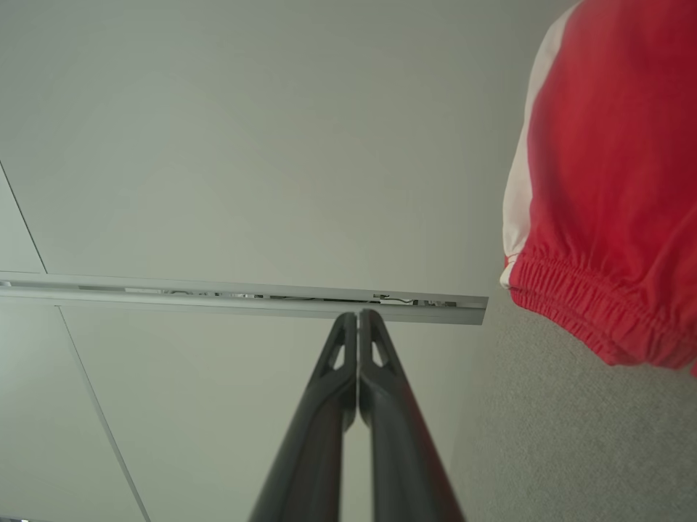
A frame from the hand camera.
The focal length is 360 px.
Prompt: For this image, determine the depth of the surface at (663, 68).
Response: 146mm

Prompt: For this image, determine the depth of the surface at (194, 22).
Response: 616mm

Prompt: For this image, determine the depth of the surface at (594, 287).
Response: 151mm

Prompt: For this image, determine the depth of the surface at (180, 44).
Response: 629mm

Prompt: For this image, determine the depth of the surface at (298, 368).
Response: 860mm

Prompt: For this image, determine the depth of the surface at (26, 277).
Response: 838mm

